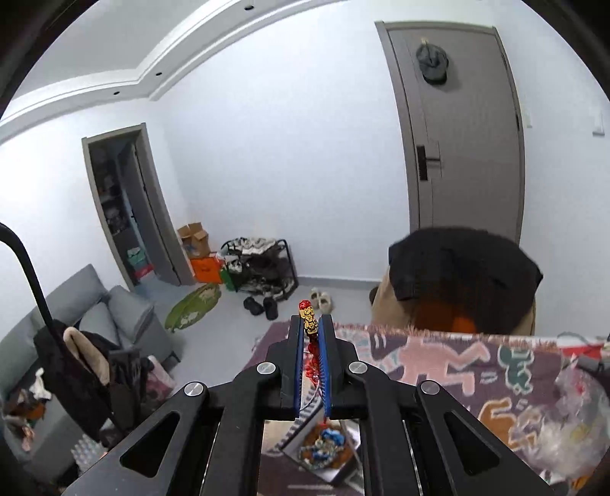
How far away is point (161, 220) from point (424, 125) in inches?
106.86

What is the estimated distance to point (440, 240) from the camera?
60.5cm

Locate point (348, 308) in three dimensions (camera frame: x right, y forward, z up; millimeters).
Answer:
(312, 1780, -352)

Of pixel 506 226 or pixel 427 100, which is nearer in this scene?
pixel 427 100

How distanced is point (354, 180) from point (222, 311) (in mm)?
1592

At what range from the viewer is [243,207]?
2.045 metres

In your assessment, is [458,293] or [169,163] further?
[169,163]

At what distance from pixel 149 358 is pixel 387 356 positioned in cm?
144.2

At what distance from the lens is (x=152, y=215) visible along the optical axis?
2.305 meters

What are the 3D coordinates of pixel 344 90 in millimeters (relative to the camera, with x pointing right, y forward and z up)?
(242, 1253, 1154)

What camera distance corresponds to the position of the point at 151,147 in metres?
2.025

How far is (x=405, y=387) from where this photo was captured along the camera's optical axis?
2.61 inches

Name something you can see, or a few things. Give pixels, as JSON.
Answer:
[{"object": "box", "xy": [337, 471]}, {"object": "red cord bracelet", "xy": [309, 319]}]

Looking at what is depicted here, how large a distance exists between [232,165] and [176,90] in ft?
3.856

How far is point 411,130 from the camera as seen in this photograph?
122.1 centimetres

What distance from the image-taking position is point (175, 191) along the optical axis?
2.300 m

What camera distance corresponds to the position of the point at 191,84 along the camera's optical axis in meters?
1.572

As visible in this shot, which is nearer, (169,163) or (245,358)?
(245,358)
